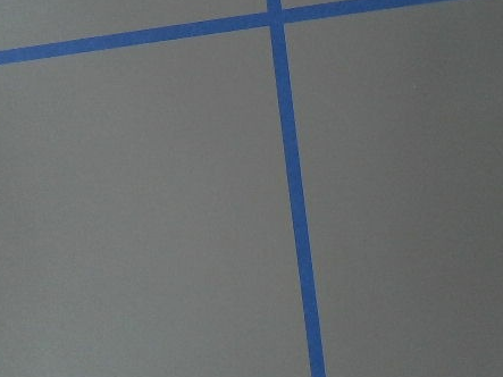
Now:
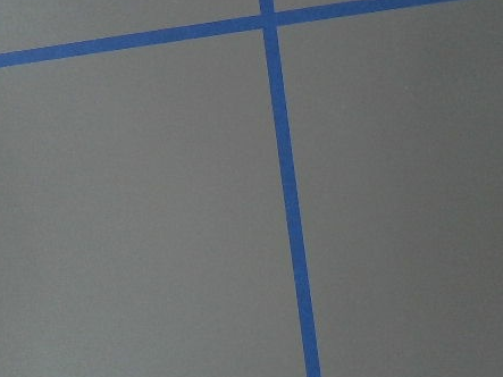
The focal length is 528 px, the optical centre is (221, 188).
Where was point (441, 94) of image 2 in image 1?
[448, 93]
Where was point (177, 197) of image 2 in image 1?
[182, 195]
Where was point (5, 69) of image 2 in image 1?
[7, 66]
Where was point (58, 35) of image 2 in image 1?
[62, 32]
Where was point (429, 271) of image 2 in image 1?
[436, 272]
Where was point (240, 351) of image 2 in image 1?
[244, 352]
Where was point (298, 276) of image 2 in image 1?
[303, 276]
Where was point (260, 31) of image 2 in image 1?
[267, 28]
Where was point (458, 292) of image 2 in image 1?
[464, 293]
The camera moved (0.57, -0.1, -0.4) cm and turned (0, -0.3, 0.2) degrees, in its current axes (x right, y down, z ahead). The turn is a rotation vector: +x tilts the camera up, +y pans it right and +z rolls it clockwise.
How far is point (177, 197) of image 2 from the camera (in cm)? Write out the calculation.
Match in image 1: (182, 195)
Lens distortion: small
With the camera's turn undone = (182, 195) rotated by (0, 0.3, -0.2) degrees = (185, 195)
Shift in x = 185 - 177 = 8 px, too small to triangulate
Depth: about 38.4 cm
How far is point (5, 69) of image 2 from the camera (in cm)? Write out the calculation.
Match in image 1: (7, 66)
Lens distortion: small
With the camera's turn undone = (7, 66) rotated by (0, 0.3, -0.2) degrees = (10, 67)
Shift in x = 10 - 5 = 5 px, too small to triangulate
Depth: about 39.1 cm
